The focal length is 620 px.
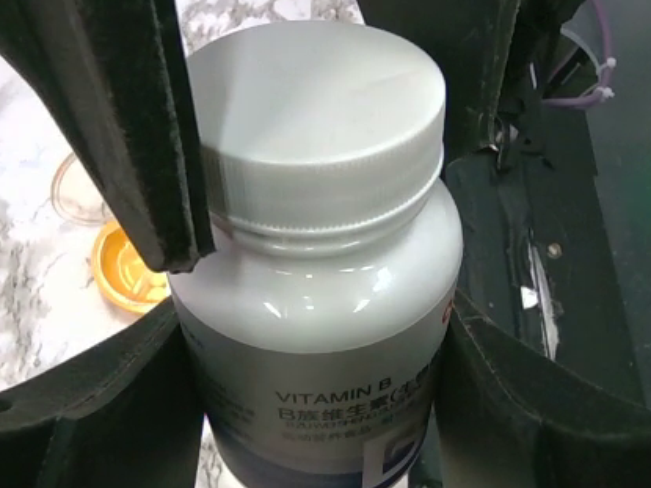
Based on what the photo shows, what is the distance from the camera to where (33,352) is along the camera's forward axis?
0.36 m

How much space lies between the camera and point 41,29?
0.227 feet

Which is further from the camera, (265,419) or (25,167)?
(25,167)

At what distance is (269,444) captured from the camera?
0.11 meters

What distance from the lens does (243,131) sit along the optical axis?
76 millimetres

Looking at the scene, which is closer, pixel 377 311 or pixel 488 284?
pixel 377 311

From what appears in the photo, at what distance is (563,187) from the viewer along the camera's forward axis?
461 millimetres

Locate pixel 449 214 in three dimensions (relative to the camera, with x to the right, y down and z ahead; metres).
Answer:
(0.020, -0.005, 0.098)

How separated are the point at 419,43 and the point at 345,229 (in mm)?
39

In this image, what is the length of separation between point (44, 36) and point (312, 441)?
7.4 cm

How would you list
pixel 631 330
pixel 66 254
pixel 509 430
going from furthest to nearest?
pixel 631 330 > pixel 66 254 > pixel 509 430

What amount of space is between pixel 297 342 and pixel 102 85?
0.04 m

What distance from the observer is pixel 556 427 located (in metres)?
0.06

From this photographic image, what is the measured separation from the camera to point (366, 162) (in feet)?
0.24

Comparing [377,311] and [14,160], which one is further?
[14,160]

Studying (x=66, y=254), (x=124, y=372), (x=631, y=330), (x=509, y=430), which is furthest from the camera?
(x=631, y=330)

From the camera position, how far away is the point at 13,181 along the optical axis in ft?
1.32

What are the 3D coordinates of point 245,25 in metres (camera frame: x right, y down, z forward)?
(-0.065, -0.177, 0.494)

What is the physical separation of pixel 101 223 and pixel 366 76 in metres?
0.35

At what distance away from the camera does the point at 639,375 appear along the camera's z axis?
0.40 metres

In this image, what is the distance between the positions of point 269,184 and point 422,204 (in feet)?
0.08

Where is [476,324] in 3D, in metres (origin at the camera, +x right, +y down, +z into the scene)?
(0.027, 0.014, 0.111)

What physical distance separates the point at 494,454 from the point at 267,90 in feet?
0.18
